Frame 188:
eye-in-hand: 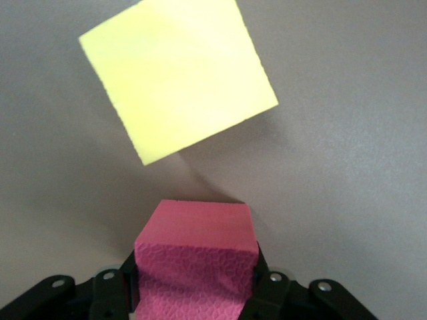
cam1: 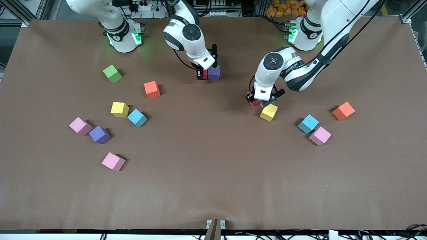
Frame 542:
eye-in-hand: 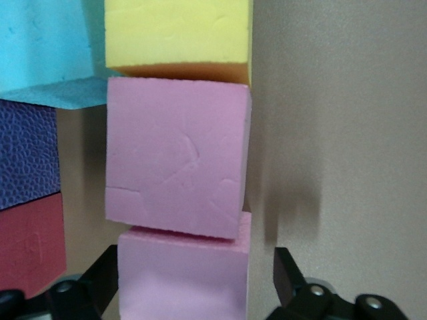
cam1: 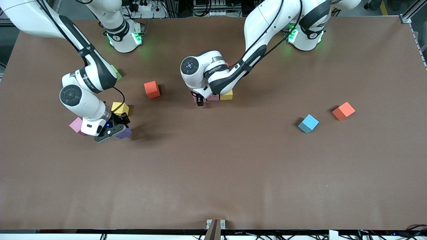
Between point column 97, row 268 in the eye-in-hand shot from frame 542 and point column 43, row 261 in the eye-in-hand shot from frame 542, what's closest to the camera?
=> Point column 97, row 268 in the eye-in-hand shot from frame 542 is in front.
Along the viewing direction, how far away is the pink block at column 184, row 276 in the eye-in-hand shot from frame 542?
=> Depth: 4.4 inches.
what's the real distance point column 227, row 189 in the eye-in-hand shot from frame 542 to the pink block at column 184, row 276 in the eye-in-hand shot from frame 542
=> Best guess: 1.7 inches.
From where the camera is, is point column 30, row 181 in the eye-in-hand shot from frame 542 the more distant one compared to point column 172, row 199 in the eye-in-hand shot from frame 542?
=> yes
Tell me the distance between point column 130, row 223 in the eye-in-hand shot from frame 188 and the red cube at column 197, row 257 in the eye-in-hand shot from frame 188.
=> Straight line: 3.3 inches.
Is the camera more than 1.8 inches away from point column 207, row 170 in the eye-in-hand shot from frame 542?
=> yes
